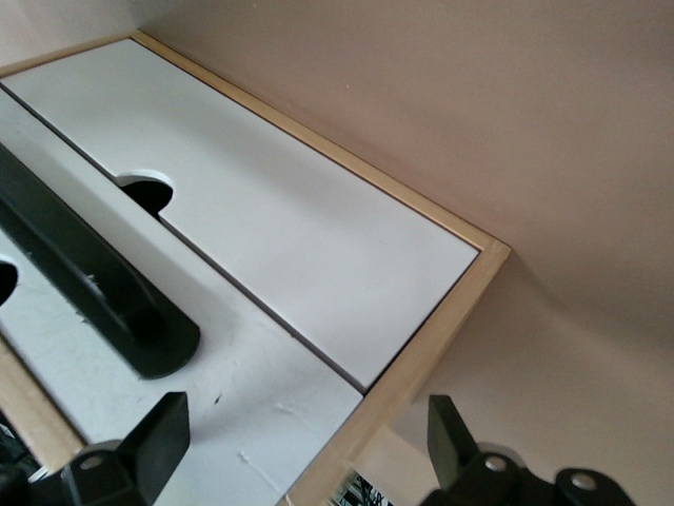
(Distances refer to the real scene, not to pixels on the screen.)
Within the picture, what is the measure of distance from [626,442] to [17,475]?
0.30m

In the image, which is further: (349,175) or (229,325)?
(349,175)

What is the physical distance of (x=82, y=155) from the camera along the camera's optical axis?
0.24 m

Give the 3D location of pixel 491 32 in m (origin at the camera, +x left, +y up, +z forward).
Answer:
(-0.059, 0.087, 0.158)

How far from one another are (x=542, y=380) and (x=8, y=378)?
11.04 inches

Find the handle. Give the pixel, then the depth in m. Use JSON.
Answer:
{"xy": [94, 285], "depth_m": 0.161}

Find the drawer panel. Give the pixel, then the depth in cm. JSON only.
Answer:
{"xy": [242, 389], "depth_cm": 15.9}

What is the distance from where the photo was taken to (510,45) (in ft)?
0.51

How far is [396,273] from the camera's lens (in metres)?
0.20

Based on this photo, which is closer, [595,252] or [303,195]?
[595,252]

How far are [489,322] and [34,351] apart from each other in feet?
0.79

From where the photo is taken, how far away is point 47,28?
45.4cm

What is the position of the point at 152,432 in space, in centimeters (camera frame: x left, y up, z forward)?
(5.6, -5.4, 12.2)

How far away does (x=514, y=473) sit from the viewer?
0.328 ft

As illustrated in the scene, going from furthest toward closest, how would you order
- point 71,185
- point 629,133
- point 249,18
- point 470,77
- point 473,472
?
1. point 249,18
2. point 71,185
3. point 470,77
4. point 629,133
5. point 473,472

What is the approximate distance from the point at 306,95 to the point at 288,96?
18 mm

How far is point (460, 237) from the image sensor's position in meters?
0.22

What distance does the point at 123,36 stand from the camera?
324 mm

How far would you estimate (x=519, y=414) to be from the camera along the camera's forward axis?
0.983 ft
